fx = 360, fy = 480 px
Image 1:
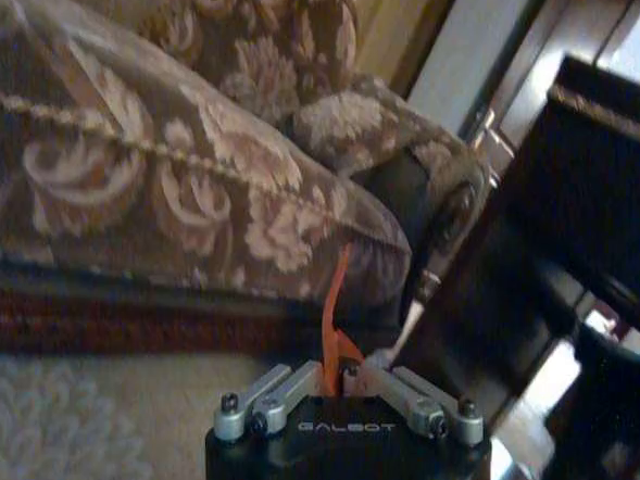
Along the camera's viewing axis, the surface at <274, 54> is 1.2m out.
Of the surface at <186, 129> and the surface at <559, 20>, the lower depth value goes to the surface at <186, 129>.
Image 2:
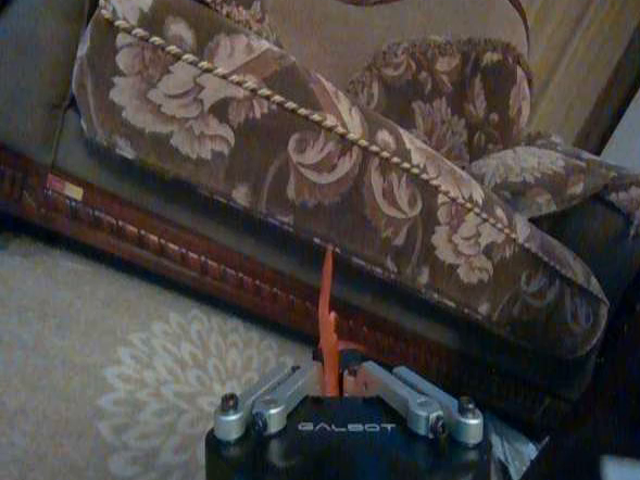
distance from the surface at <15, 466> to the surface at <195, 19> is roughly 0.5m
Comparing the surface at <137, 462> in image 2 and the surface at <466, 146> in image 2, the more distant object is the surface at <466, 146> in image 2.
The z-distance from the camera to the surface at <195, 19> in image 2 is 0.6m.
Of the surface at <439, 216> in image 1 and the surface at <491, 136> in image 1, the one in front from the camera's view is the surface at <439, 216> in image 1.
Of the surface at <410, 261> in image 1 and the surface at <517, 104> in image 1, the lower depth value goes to the surface at <410, 261> in image 1.
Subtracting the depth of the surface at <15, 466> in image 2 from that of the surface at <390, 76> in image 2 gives 0.8m.
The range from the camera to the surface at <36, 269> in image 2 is 0.7m.
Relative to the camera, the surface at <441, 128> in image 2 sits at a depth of 1.3m.
